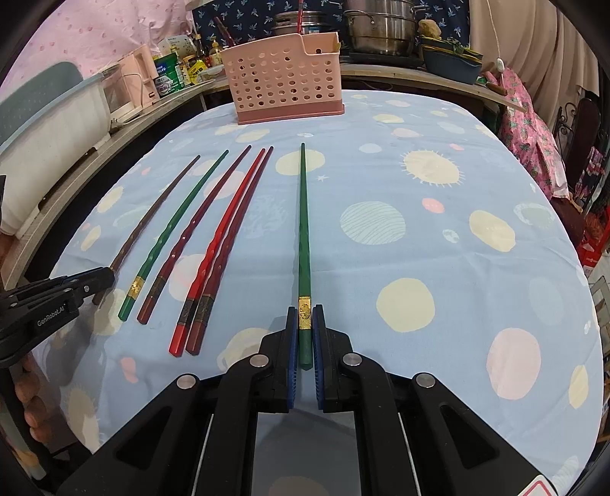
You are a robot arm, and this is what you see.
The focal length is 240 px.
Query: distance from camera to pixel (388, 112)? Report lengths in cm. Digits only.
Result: 31.9
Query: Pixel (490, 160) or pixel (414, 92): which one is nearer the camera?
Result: pixel (490, 160)
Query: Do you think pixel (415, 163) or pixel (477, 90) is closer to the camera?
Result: pixel (415, 163)
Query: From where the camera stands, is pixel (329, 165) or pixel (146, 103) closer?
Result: pixel (329, 165)
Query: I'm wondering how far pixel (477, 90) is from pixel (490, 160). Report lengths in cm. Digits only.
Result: 55.3
